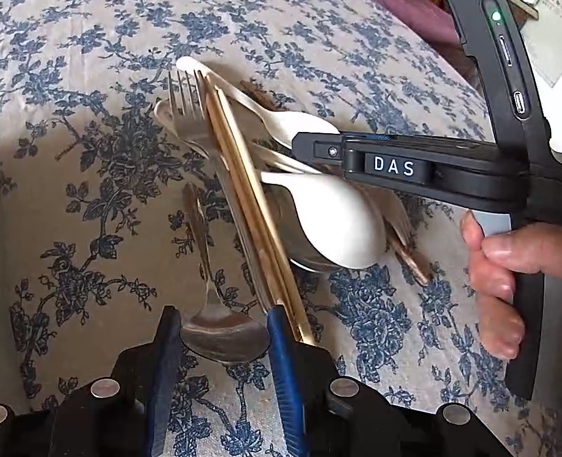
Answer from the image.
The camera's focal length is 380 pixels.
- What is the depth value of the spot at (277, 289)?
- 7.6 inches.
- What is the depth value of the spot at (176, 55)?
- 11.6 inches.
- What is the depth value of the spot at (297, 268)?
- 8.3 inches.
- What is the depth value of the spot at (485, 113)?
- 16.7 inches.
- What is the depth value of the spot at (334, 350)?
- 7.5 inches.
